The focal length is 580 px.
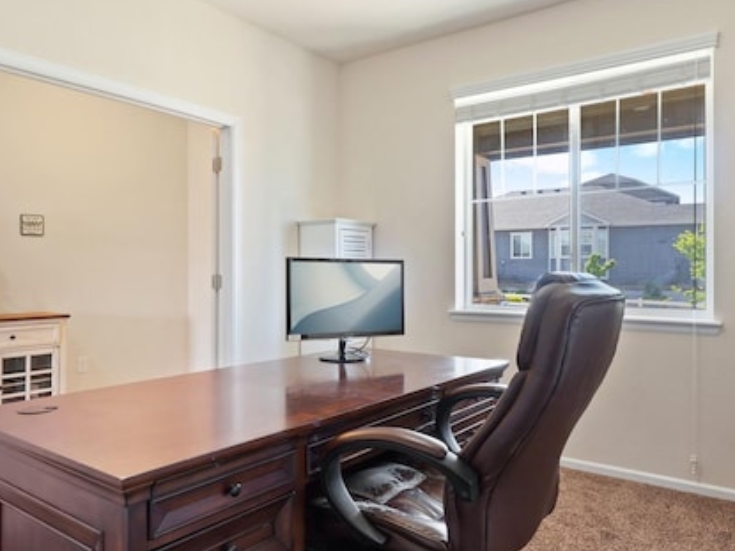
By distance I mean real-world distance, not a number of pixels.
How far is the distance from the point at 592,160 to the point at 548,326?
7.89 feet

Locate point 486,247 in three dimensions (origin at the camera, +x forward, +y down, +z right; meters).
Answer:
(3.75, -0.18, 0.77)

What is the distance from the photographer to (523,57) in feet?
11.3

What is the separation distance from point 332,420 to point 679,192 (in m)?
2.44

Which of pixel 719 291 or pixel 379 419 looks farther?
pixel 719 291

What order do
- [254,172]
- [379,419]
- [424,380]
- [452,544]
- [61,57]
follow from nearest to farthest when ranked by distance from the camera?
1. [452,544]
2. [379,419]
3. [424,380]
4. [61,57]
5. [254,172]

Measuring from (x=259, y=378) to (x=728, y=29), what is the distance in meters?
2.75

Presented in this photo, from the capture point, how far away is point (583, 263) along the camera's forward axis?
334 centimetres

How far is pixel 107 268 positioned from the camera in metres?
4.67

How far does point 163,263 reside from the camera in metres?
4.99

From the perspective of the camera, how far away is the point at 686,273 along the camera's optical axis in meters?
3.04

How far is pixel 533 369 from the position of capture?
1.24 meters

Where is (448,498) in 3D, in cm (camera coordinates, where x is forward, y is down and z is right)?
(133, 51, 19)

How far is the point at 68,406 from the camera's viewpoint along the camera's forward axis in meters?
1.59

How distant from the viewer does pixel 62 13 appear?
8.85ft

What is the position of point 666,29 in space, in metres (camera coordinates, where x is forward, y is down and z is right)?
(2.97, -1.27, 1.54)

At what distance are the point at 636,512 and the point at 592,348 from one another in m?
1.84

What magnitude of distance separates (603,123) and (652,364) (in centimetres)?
135

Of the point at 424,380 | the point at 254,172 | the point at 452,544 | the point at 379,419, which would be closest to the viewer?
the point at 452,544

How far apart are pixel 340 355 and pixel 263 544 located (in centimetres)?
107

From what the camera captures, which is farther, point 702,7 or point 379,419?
point 702,7

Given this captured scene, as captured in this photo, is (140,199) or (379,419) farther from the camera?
(140,199)

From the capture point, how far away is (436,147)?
12.5ft
